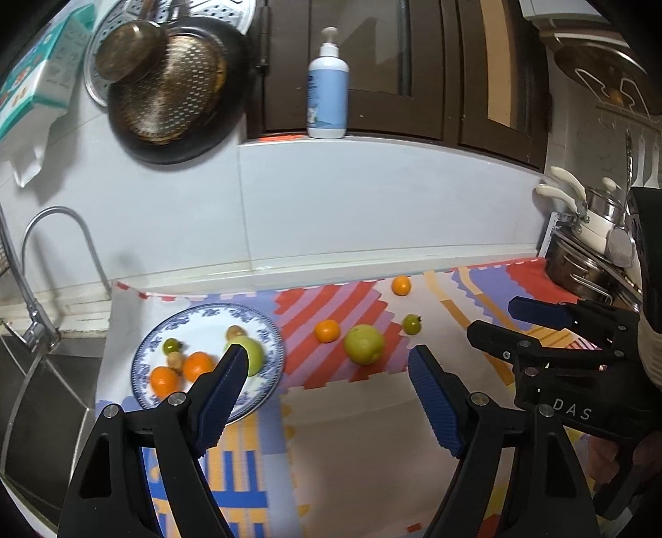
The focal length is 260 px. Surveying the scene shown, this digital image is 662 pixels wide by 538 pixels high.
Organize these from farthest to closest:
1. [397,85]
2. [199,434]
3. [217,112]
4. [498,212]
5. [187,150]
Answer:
[498,212] → [397,85] → [187,150] → [217,112] → [199,434]

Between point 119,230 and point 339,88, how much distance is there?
414 millimetres

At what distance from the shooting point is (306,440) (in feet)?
0.719

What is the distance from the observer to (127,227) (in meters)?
0.316

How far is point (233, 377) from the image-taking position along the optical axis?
9.3 cm

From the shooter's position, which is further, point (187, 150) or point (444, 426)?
point (187, 150)

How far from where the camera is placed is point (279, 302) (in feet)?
1.330

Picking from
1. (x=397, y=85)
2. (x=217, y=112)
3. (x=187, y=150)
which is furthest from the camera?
(x=397, y=85)

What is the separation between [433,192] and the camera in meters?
0.397

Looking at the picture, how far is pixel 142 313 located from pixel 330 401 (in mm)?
324

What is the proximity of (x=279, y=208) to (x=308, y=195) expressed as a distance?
4.8 cm

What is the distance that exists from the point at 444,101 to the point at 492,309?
0.410 metres

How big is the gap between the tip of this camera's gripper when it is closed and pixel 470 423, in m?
0.083

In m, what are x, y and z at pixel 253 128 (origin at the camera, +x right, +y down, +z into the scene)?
(-0.121, -0.247, 0.346)

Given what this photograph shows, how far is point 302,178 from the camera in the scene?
1.139 ft

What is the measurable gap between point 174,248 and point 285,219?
19.2 centimetres

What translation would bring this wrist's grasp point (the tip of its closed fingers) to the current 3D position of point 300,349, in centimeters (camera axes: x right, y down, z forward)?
(-3.7, 5.4, 19.6)

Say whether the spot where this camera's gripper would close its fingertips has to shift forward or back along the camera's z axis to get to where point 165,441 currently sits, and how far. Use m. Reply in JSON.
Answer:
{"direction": "back", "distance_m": 0.080}

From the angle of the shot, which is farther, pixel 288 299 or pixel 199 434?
pixel 288 299

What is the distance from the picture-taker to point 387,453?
0.204 metres

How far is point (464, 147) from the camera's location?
1.379 feet

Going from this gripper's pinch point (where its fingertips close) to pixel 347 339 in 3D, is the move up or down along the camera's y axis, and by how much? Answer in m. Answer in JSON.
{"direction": "down", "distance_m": 0.034}

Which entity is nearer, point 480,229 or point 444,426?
point 444,426

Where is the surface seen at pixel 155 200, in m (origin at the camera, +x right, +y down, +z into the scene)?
(-0.264, -0.124, 0.309)

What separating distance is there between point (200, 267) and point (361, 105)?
38.9cm

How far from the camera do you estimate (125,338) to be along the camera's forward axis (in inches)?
11.24

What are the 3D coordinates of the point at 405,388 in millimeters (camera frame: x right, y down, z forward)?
(91, 126, 272)
